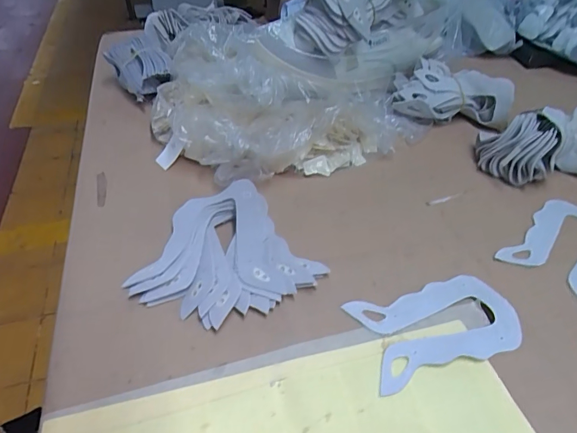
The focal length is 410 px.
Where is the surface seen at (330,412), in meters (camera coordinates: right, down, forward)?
(0.029, 0.135, 0.286)

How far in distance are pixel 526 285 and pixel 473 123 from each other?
26.0 centimetres

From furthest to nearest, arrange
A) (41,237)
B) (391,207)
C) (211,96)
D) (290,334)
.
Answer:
(41,237) → (211,96) → (391,207) → (290,334)

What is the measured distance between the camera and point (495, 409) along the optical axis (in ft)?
0.940

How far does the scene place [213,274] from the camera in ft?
1.146

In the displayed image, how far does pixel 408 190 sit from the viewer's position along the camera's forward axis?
44.6cm

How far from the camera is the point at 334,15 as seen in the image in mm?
453

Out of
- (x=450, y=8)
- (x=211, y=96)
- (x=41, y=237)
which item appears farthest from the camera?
(x=41, y=237)

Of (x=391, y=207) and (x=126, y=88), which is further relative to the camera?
(x=126, y=88)

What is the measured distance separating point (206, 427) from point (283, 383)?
0.197 ft

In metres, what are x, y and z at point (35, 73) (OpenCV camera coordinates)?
(-1.336, -0.757, 2.192)

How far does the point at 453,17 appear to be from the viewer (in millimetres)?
539

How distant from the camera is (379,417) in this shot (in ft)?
0.935

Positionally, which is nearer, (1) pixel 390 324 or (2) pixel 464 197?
(1) pixel 390 324

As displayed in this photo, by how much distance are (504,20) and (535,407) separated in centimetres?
62.1

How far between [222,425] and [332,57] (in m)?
0.394

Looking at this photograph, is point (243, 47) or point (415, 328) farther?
point (243, 47)

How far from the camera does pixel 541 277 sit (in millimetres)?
367

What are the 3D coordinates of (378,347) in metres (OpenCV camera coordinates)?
(0.070, 0.102, 0.321)

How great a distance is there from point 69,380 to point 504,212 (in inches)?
16.37

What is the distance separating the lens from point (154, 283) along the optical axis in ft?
1.144

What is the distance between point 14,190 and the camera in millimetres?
1560

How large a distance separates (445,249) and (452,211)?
57 mm
